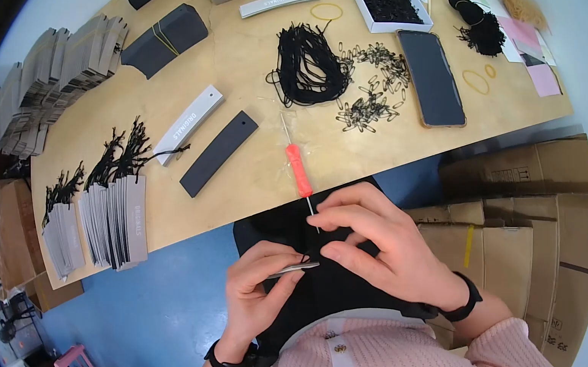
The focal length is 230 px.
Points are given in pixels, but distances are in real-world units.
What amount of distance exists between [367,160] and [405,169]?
0.817 m

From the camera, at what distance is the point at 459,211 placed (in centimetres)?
65.1

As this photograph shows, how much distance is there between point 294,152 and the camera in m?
0.282

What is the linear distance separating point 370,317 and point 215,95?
395 millimetres

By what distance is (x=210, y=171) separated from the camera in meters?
0.290

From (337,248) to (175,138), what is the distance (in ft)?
0.839

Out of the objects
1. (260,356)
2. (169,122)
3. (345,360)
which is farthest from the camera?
(169,122)

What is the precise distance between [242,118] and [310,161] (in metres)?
0.105

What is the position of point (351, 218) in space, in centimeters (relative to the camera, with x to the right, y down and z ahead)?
(4.7, 2.9, 18.8)

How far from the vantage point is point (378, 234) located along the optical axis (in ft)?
0.577

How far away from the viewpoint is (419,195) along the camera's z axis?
1.006m

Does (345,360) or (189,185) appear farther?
(189,185)

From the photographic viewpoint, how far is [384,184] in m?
1.028

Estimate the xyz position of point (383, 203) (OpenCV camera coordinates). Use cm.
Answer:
(7.9, 1.7, 19.5)

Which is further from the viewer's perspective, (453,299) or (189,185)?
(189,185)

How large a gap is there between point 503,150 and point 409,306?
763mm

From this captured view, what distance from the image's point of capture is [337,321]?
1.004ft

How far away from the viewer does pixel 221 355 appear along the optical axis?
0.233m

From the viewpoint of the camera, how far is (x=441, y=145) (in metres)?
0.267

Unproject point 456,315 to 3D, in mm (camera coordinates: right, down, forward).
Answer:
(193, 157, 197)

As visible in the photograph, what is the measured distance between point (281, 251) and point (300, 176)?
0.306 feet

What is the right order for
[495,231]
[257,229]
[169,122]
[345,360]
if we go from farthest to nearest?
[495,231] → [257,229] → [169,122] → [345,360]
